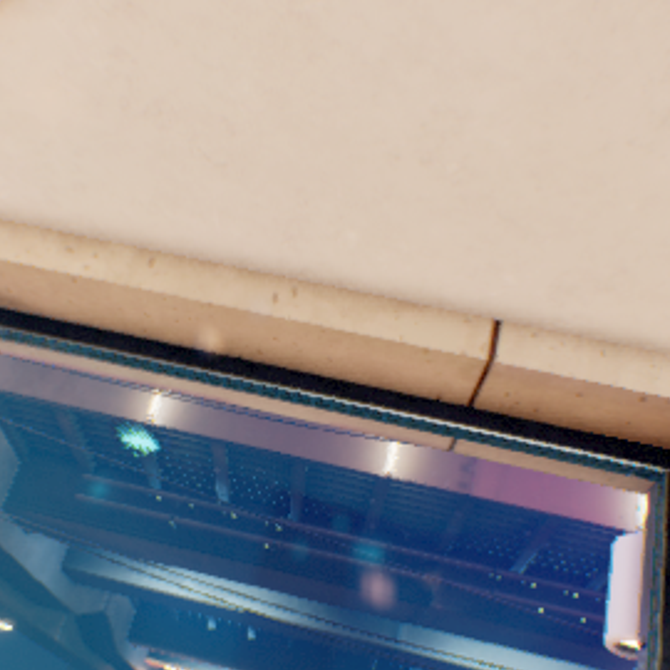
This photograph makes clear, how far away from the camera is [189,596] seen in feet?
75.8

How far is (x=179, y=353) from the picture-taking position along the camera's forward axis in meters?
2.63

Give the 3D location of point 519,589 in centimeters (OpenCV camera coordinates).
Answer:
(428, 603, 1819)

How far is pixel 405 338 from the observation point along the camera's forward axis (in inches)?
94.3

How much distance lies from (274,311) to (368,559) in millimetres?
16484

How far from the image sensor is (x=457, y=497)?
54.6 feet

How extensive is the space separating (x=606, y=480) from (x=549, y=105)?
1536mm

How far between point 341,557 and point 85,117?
1693cm

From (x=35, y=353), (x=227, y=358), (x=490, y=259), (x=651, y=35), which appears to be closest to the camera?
(x=651, y=35)

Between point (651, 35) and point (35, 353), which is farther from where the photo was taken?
point (35, 353)

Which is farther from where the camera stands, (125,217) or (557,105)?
(125,217)

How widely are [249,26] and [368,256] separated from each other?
75cm

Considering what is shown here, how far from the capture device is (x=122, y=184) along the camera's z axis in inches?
90.1

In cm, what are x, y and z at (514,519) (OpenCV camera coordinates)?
(382, 406, 1690)

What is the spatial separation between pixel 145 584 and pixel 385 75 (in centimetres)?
2348

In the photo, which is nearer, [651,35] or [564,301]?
[651,35]

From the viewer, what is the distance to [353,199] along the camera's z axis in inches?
84.6

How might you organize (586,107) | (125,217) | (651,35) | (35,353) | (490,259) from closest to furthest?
(651,35)
(586,107)
(490,259)
(125,217)
(35,353)

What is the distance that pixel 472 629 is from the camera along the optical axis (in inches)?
744

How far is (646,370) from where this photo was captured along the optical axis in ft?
7.81

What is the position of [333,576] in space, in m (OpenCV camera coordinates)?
(-0.06, 5.76, 18.06)

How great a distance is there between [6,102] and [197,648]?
1332 inches

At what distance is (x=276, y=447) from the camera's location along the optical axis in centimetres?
1604
